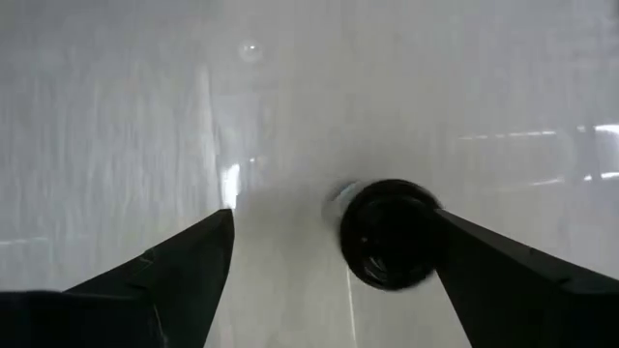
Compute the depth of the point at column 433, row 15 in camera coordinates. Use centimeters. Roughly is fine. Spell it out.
twenty-four centimetres
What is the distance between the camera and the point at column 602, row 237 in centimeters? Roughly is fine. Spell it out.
twenty-four centimetres
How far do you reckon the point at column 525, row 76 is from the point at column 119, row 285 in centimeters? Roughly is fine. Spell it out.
twenty-nine centimetres
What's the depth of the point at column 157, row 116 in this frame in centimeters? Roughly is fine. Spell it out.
twenty-three centimetres
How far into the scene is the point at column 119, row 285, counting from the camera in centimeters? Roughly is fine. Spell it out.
six centimetres
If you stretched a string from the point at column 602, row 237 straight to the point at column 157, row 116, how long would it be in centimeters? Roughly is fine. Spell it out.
thirty-five centimetres
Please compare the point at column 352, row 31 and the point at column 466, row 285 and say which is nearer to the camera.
the point at column 466, row 285
